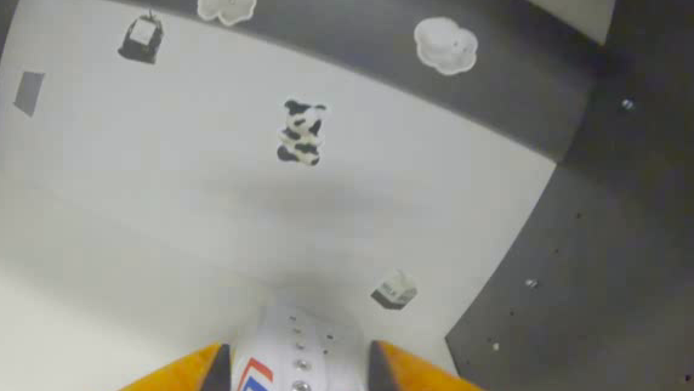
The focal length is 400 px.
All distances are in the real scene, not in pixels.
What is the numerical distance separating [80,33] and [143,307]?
0.26 metres

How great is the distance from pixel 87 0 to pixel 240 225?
0.27 metres

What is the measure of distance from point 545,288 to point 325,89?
23.1cm

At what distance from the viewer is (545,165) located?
309 mm

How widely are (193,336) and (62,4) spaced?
1.094ft

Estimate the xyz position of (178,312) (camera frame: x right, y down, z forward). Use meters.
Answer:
(-0.118, 0.097, 0.249)

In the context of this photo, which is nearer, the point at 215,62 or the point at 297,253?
the point at 215,62

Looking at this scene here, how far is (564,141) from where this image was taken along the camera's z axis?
0.29m

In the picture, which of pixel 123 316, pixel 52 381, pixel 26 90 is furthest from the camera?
pixel 26 90

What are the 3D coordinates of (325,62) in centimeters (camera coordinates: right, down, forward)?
(-1.4, -11.2, 27.5)

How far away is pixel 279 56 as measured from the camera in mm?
271

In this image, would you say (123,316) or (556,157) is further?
(556,157)

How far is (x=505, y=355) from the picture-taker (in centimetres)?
24.5

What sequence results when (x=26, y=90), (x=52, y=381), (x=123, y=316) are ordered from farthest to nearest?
(x=26, y=90), (x=123, y=316), (x=52, y=381)

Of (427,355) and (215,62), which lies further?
(427,355)

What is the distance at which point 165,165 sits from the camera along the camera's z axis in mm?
301

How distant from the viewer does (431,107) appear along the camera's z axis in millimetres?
292

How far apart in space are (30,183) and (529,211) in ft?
1.59

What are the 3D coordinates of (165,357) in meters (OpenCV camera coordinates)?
(-0.108, 0.114, 0.200)

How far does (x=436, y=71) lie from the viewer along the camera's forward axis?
28.0 cm

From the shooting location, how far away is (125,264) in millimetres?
275

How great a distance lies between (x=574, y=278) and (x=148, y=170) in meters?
0.34

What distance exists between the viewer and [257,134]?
0.967ft
